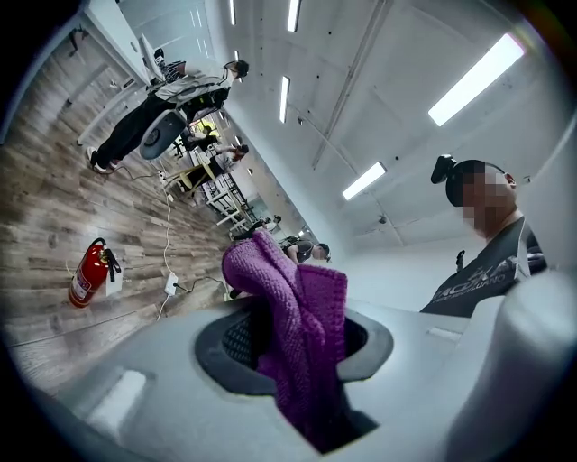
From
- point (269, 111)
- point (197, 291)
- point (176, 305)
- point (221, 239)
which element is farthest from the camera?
point (269, 111)

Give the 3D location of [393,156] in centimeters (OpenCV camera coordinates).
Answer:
(172.7, -120.6, 183.6)

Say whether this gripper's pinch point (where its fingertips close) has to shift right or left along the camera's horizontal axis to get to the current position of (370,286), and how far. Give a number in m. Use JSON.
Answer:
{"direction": "right", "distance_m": 1.224}

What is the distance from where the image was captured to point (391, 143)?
172.9 cm

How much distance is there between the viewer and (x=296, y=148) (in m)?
4.103

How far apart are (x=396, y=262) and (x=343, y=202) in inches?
86.02

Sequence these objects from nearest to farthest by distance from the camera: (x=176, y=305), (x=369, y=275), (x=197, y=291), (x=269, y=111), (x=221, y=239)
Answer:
(x=176, y=305) < (x=197, y=291) < (x=369, y=275) < (x=221, y=239) < (x=269, y=111)

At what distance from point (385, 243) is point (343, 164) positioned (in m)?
2.033

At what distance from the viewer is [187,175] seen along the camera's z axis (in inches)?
80.72

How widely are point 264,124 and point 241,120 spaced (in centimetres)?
103.1

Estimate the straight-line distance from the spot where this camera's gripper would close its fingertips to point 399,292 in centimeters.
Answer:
194.9

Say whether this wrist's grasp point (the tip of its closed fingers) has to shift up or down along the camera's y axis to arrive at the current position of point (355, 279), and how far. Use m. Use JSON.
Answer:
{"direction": "down", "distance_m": 0.916}

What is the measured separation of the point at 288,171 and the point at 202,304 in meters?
3.921

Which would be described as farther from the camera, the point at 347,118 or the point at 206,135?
the point at 206,135

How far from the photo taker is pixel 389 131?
1.642 meters

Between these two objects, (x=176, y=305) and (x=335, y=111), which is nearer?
(x=176, y=305)

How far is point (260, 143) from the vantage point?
4.139 metres

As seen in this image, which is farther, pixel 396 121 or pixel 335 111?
pixel 335 111

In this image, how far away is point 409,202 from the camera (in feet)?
6.153

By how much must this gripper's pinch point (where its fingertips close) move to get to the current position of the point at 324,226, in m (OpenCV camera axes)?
(0.934, -0.106, 3.736)

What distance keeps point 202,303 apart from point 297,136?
475.2cm

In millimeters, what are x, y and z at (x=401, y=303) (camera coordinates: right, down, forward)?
(1238, 852, 1168)

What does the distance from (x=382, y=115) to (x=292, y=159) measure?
9.710 feet

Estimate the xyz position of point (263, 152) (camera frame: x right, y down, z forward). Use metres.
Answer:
(-0.895, -2.445, 4.089)

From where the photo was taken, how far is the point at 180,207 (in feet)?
6.047

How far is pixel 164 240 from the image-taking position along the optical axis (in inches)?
44.52

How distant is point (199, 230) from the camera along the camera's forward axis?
6.999ft
